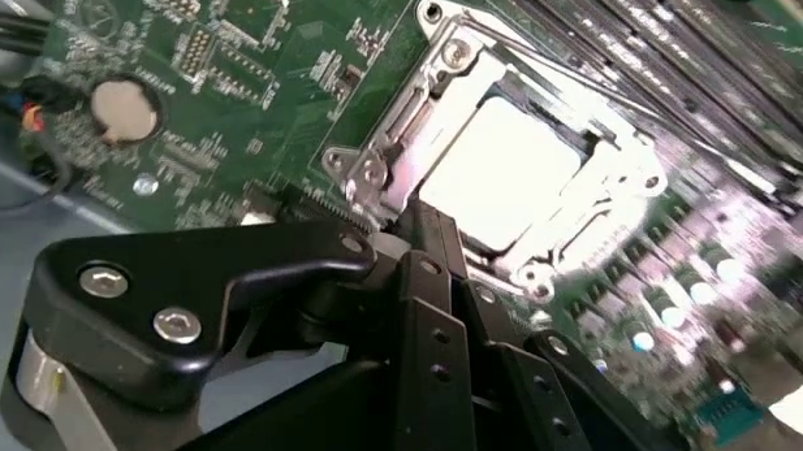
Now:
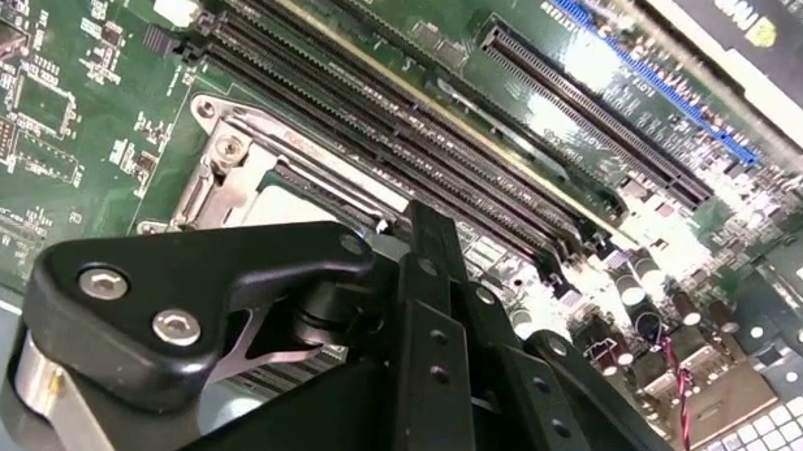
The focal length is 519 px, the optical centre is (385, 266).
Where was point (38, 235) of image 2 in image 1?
[207, 169]
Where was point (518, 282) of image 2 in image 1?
[722, 217]
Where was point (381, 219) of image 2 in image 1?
[601, 138]
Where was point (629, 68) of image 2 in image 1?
out of view
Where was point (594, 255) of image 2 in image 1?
out of view
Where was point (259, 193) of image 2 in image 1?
[478, 108]
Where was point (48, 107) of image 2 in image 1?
[257, 13]
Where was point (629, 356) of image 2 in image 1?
out of view
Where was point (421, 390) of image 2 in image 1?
on the gripper
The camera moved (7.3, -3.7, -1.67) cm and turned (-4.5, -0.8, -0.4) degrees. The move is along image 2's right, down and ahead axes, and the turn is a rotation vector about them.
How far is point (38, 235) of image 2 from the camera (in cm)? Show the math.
Match in image 1: (207, 169)
Lens distortion: small
Without the rotation = (207, 169) rotated by (4.5, 0.8, 0.4) degrees = (213, 125)
Disparity in x = 213 - 38 = 175 px
Pixels from centre = 213 - 385 = -172 px
Depth = (focal length · move right - pixels from centre · move ahead) / disparity = (519 · 7.3 - (-172) · (-1.67)) / 175 = (3788.7 - 287.24) / 175 = 3501.46 / 175 = 20.0 cm
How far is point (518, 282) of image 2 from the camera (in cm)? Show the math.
Match in image 1: (722, 217)
Lens distortion: small
Without the rotation = (722, 217) rotated by (4.5, 0.8, 0.4) degrees = (736, 177)
Disparity in x = 736 - 518 = 218 px
Pixels from centre = 736 - 385 = 351 px
Depth = (focal length · move right - pixels from centre · move ahead) / disparity = (519 · 7.3 - 351 · (-1.67)) / 218 = (3788.7 - (-586.17)) / 218 = 4374.87 / 218 = 20.1 cm
